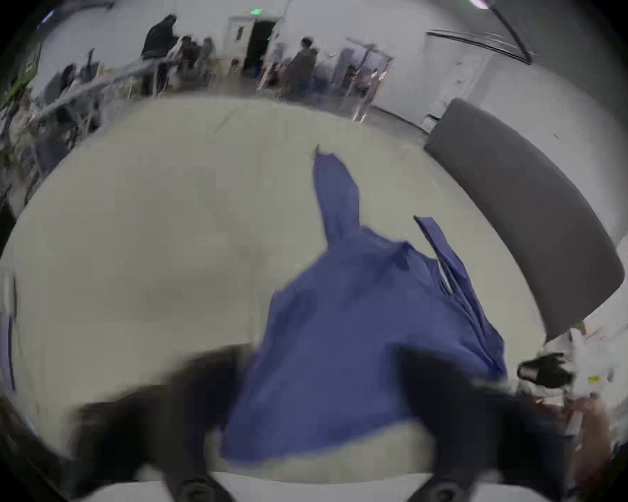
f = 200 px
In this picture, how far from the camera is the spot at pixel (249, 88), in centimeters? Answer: I'd say 385 centimeters.
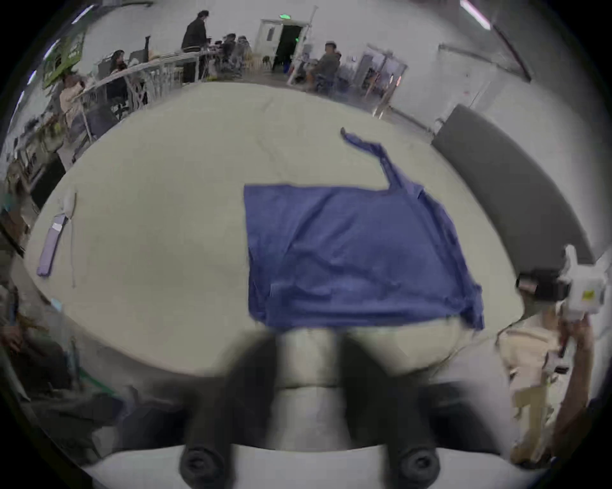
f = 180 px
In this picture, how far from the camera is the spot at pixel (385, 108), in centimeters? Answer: I'd say 450 centimeters.
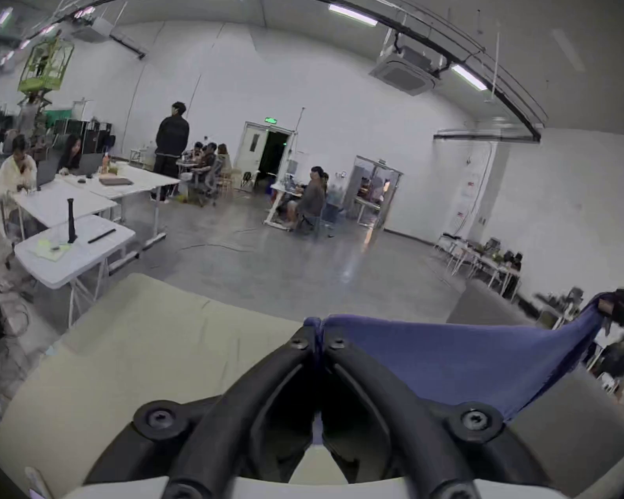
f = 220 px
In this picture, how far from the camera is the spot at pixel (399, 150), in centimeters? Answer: I'd say 635 centimeters.
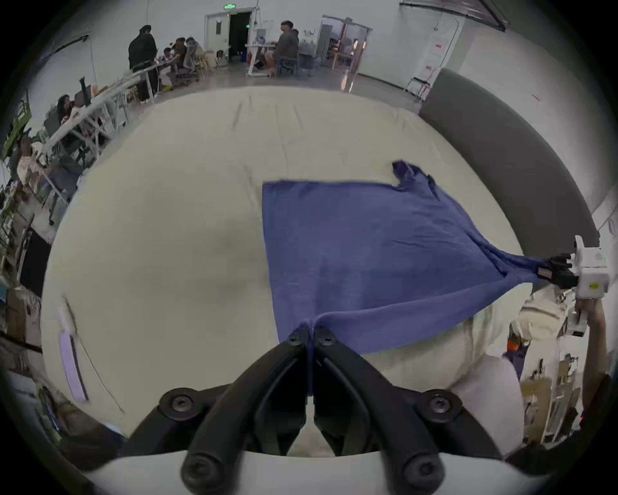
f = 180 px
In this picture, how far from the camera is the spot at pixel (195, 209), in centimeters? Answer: I'd say 32 centimeters.
